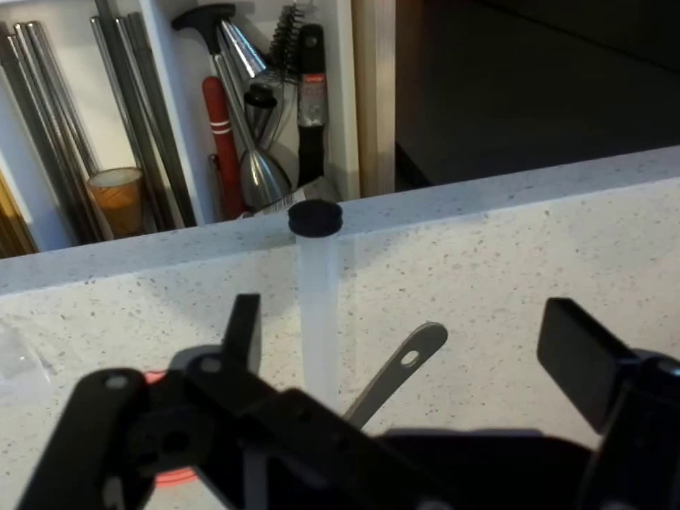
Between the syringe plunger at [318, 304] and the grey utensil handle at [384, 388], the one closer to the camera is the syringe plunger.
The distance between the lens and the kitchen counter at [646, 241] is 0.344 metres.
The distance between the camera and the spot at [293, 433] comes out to 0.085 metres.
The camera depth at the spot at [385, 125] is 0.338 metres.
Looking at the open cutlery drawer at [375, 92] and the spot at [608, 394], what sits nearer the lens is the spot at [608, 394].
